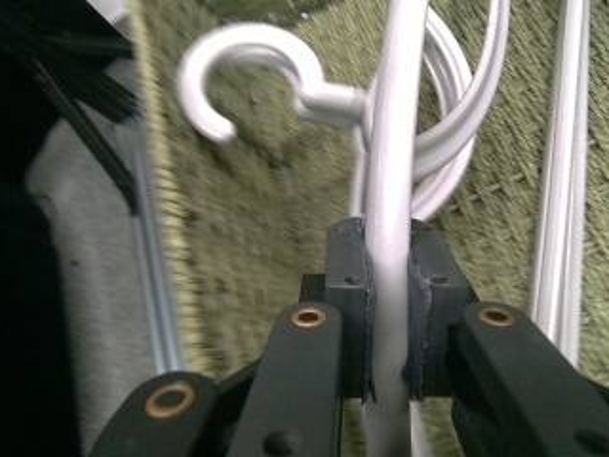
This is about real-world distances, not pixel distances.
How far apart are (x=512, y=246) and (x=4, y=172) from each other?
51.85 inches

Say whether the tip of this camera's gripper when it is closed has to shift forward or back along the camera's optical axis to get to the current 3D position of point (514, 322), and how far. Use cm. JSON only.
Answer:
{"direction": "back", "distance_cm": 4.5}

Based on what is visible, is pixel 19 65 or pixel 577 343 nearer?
pixel 577 343

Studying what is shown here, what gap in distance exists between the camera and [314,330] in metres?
0.069

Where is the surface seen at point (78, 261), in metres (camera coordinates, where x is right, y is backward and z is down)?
(-0.603, -1.156, 0.089)

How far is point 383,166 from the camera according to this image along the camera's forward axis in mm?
87

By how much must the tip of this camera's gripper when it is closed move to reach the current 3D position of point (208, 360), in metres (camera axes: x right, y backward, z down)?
(-0.046, -0.008, 0.031)

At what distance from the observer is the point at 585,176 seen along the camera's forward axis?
19.3 cm

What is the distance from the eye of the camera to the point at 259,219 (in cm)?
20.5

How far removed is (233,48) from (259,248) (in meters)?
0.093

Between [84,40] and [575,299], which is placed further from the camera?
[84,40]

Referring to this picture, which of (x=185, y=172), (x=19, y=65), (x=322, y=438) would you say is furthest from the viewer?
(x=19, y=65)

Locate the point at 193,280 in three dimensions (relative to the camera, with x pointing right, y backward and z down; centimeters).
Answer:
(-3.4, -13.1, 1.6)

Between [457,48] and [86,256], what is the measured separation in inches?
46.25

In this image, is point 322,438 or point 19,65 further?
point 19,65

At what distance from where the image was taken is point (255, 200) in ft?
0.693

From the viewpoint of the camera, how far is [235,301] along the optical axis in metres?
0.148

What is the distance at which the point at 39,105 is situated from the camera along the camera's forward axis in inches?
44.09

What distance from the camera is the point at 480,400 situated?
6.5cm

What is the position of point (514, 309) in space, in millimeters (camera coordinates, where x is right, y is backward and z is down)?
(38, -71, 15)

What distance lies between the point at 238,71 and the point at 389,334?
0.244 meters

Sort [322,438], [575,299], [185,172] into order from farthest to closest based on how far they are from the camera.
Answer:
1. [575,299]
2. [185,172]
3. [322,438]

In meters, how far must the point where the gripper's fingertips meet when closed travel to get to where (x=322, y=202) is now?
0.137

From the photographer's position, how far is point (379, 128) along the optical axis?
0.087 meters

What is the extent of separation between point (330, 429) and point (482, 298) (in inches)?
6.83

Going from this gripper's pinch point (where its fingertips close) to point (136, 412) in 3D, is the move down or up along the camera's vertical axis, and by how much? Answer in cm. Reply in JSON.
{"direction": "down", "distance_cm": 1.7}

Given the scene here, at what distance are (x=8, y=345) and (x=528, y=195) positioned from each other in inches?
43.83
